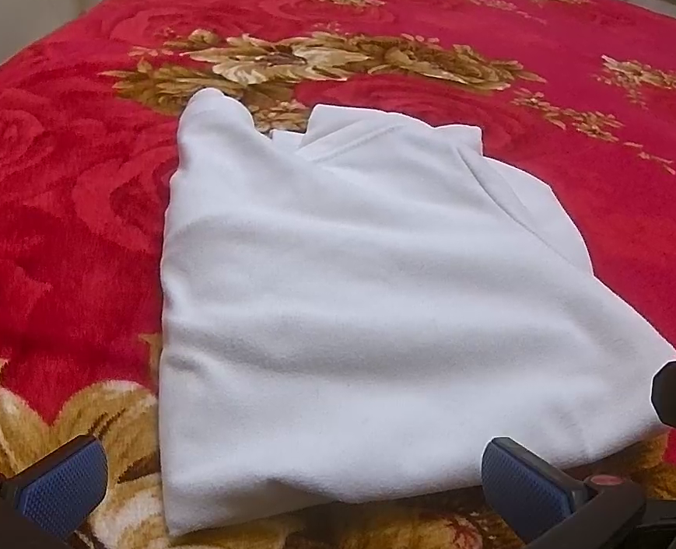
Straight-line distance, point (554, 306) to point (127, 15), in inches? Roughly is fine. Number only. 30
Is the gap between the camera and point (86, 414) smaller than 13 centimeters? no
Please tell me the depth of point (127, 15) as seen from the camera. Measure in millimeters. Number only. 766
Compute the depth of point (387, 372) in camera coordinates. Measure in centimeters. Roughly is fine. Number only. 25
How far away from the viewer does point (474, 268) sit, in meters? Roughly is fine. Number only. 0.29
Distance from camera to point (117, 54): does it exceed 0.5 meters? yes
